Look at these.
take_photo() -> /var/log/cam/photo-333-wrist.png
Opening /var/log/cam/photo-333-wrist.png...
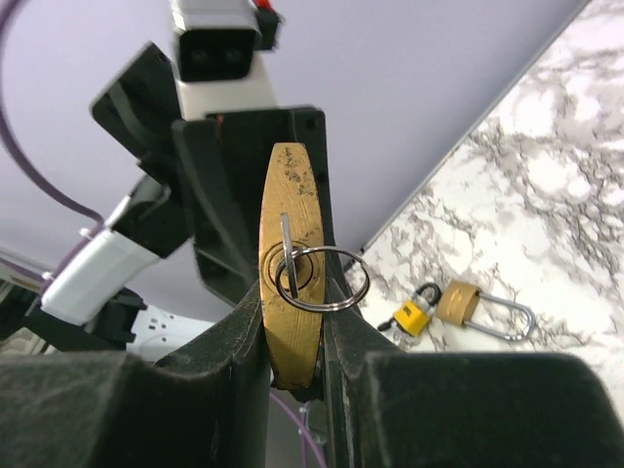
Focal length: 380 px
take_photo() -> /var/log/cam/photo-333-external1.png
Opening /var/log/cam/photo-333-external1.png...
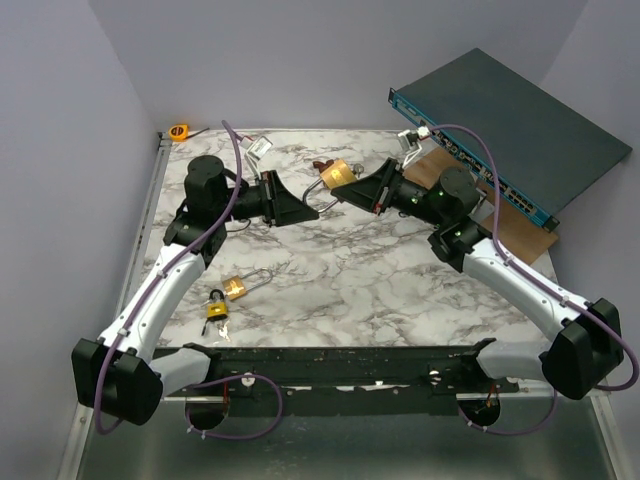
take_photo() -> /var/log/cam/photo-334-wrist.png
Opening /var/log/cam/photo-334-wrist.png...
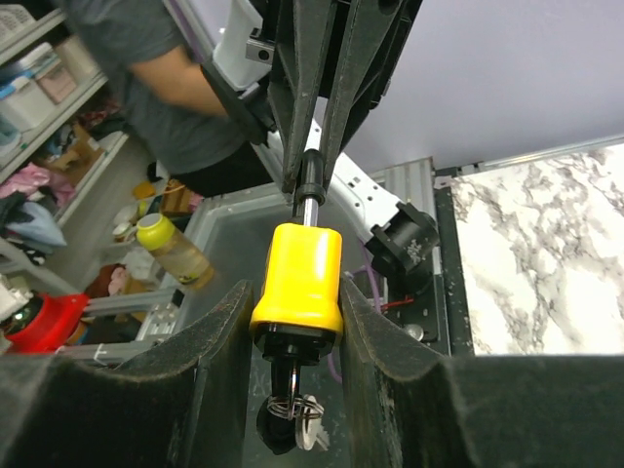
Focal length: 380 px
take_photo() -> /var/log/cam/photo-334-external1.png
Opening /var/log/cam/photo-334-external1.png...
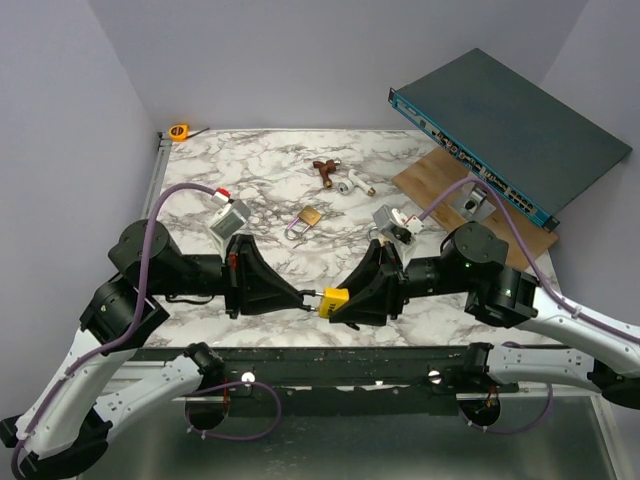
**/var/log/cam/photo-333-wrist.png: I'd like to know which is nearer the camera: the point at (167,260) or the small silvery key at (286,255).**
small silvery key at (286,255)

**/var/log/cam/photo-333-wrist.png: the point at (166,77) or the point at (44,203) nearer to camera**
point at (166,77)

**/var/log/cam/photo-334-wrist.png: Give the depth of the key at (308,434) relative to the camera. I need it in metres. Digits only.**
0.113

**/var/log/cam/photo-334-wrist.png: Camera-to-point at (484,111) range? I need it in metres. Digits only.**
0.663

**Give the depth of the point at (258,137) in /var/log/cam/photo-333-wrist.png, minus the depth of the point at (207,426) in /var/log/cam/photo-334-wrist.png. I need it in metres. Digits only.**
0.143

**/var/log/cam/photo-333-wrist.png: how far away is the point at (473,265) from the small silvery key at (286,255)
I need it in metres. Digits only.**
0.486

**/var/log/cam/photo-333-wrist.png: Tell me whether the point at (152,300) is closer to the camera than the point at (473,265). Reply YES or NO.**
NO

